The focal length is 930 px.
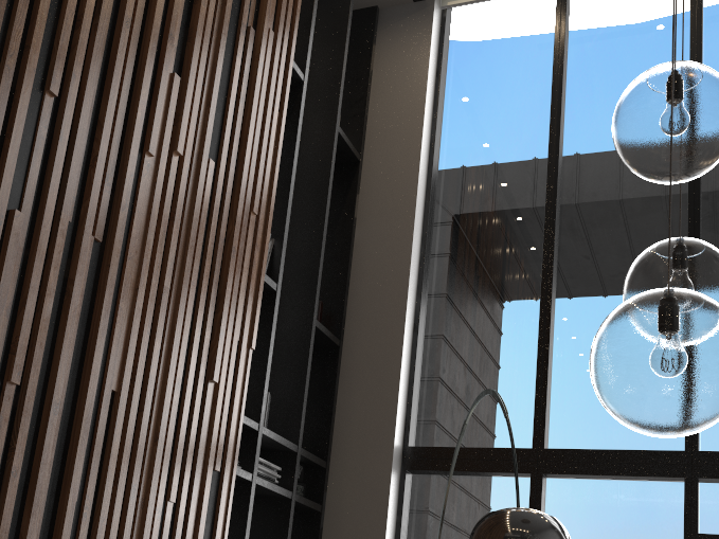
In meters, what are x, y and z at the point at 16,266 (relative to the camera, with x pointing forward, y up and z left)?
(3.10, 0.01, 1.15)

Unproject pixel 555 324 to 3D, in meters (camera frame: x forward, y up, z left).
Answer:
(5.93, -0.36, -1.23)

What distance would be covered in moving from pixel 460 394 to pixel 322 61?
2.41 meters

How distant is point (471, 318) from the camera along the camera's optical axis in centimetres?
615

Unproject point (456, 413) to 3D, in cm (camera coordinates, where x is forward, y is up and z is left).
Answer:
(592, -92, -63)

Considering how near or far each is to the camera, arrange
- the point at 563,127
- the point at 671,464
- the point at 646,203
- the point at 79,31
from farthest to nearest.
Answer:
the point at 563,127, the point at 646,203, the point at 671,464, the point at 79,31

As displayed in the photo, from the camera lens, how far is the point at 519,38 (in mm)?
6903

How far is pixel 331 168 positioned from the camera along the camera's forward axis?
612 cm

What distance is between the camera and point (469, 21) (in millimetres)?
7125

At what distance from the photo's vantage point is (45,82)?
3347mm

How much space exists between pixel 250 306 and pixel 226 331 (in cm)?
29

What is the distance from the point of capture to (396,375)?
19.3 feet

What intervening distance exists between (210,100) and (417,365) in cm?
245

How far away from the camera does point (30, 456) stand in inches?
121

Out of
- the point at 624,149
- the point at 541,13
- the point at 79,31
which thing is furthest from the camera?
the point at 541,13

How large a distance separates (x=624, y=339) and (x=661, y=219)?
4782 millimetres

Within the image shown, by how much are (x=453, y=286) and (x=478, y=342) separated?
1.46 feet

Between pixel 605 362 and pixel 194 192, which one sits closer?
pixel 605 362

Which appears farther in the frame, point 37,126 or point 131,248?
point 131,248

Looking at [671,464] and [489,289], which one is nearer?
[671,464]

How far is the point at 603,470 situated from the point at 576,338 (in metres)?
0.89

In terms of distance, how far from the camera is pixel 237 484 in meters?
4.85

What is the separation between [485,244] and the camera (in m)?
6.34
